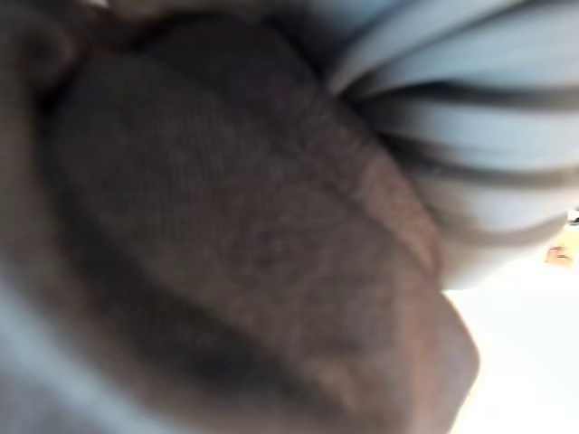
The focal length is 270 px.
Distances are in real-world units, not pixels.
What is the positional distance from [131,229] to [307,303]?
4.6cm

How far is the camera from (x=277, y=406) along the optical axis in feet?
0.16

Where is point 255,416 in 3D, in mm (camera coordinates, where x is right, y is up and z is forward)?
(-7, -32, 46)

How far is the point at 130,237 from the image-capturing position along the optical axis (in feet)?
0.21

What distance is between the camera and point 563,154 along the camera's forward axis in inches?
2.38

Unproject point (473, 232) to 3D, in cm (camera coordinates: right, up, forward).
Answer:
(5.2, -0.2, 8.1)

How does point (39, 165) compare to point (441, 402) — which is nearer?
point (39, 165)

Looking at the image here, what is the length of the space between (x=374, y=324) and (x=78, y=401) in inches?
2.32

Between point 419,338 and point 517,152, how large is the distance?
48mm

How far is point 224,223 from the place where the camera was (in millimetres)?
70

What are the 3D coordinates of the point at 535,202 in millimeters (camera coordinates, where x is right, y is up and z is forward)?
(60, 6, 69)

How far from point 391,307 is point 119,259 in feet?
0.21

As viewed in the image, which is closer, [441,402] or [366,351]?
[366,351]

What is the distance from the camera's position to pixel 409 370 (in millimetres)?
62

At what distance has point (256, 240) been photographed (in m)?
0.07

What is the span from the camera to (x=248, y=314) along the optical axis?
0.198 ft

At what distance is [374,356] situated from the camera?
0.06 m

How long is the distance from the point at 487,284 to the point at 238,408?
0.288 ft

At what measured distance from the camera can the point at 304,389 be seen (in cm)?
5.1
